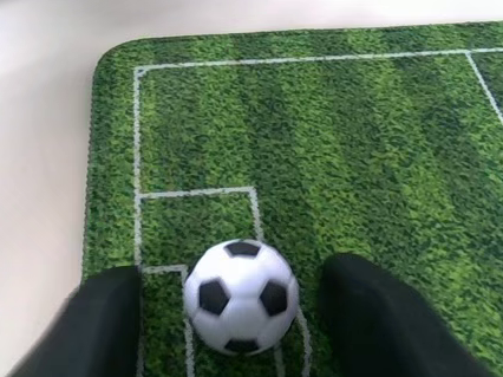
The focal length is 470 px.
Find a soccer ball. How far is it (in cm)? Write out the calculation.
Pixel: (241, 287)
Endpoints: (184, 297), (298, 297)
Apparent size = 298 - 184 = 114 px
True size ≈ 2.1 cm
Depth = focal length · true size / apparent size = 470 · 2.1 / 114 = 8.7 cm
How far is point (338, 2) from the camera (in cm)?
15.8
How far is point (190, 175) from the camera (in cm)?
11.4
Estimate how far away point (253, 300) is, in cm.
8.3
